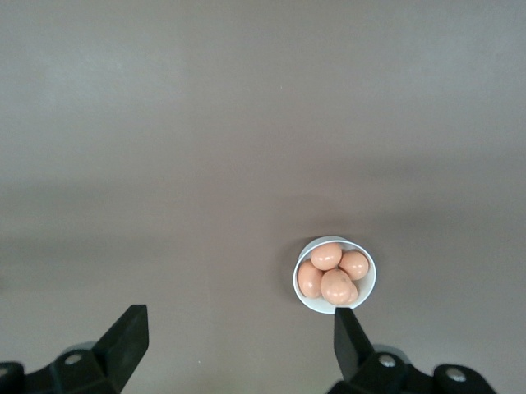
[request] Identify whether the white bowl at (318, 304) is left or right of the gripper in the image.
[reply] right
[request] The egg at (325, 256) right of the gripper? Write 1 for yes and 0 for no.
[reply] 1
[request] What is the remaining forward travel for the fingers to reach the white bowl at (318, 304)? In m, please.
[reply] around 0.287 metres
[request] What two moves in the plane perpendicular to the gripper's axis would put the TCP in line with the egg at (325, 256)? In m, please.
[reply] right: 0.097 metres / down: 0.052 metres
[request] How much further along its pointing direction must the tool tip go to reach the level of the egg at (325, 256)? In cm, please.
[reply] around 26.9 centimetres
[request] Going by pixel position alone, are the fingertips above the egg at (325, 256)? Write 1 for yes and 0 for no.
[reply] 0
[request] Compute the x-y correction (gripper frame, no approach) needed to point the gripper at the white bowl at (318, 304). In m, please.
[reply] right: 0.092 metres / down: 0.130 metres
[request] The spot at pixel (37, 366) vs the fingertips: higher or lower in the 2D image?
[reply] lower
